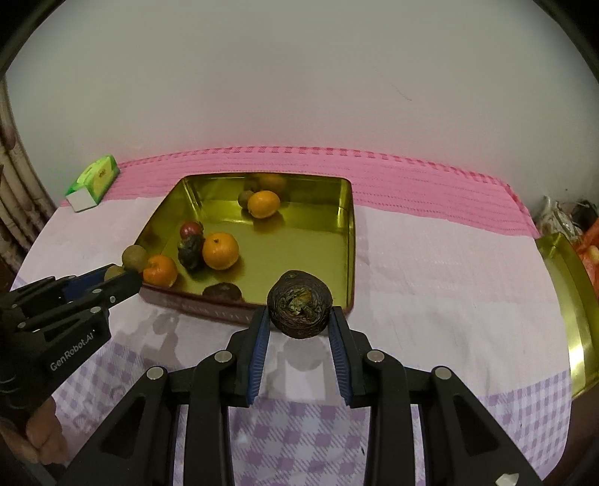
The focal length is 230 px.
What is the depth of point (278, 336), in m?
0.202
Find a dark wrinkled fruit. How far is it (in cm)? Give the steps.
Location: (300, 301)
Edge pixels: (275, 284), (326, 326)
Size in the image = √((326 - 275)² + (326 - 284)²) = 66 px
True size ≈ 3.4 cm
Depth = focal length × true size / size in the image = 230 × 3.4 / 66 = 11.8 cm
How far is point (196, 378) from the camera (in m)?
0.064
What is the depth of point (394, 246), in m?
0.261
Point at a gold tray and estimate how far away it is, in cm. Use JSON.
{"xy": [310, 235], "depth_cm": 27.6}
